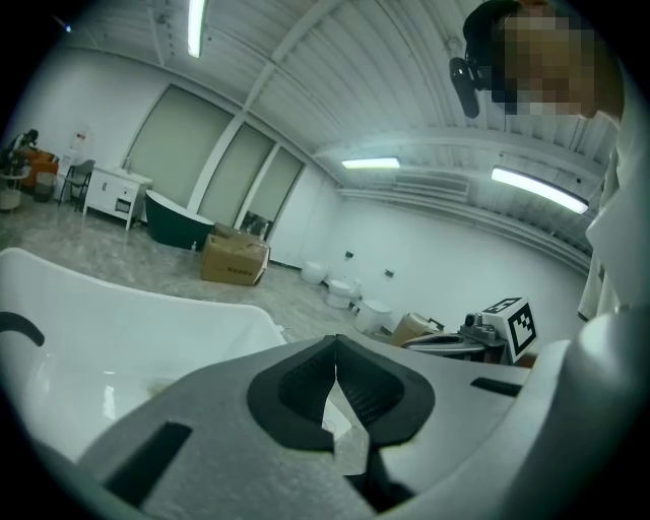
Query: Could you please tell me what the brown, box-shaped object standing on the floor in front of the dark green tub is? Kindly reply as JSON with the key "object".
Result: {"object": "cardboard box"}
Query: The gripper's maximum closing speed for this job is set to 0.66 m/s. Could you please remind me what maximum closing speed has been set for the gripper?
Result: 0.66 m/s
Query: Distance of the white wall at <438, 238> from the lens? (in metres) Roughly is fine.
Result: 2.5
Query: Need depth of the cardboard box at <233, 259> from the camera. (in metres) Roughly is fine.
Result: 1.8
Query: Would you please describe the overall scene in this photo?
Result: This is a wide, fisheye view of a large indoor room with white walls, a ribbed white ceiling and a grey floor. Bathroom fixtures such as bathtubs and toilets are placed around the room, along with a white cabinet and some cardboard packaging. The black tips of a gripper are in the foreground, and a person with a blurred face is at the upper right.
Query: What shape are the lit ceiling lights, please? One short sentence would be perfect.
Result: The ceiling lights are long, narrow rectangles.
